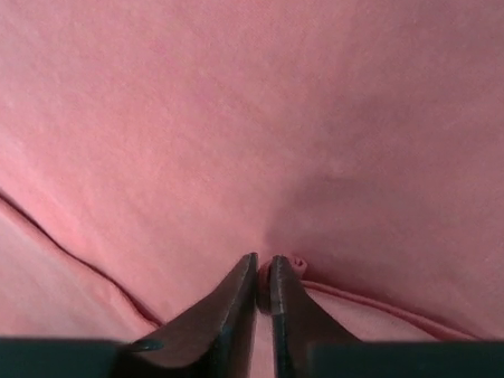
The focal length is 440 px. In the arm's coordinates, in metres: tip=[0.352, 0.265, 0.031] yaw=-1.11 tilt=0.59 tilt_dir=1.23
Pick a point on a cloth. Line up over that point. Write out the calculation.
Cloth: pixel (406, 116)
Spot straight below the gripper: (282, 245)
Error right in the image ~ 0.039 m
Error up in the image ~ 0.053 m
Image right, in the arm's axes = (cos(yaw), sin(yaw)) = (cos(-1.11), sin(-1.11)) = (0.445, -0.896)
Image up, in the arm's axes = (-sin(yaw), cos(yaw)) = (0.896, 0.445)
Move = error right * image right + error up * image up = 0.039 * (0.445, -0.896) + 0.053 * (0.896, 0.445) = (0.065, -0.011) m
Target = tip + move = (0.352, 0.265) + (0.065, -0.011) = (0.417, 0.254) m
Length of the move = sqrt(0.065**2 + (-0.011)**2) = 0.066 m
Lined up before the move (within 0.02 m)? 0.066 >= 0.02, so no
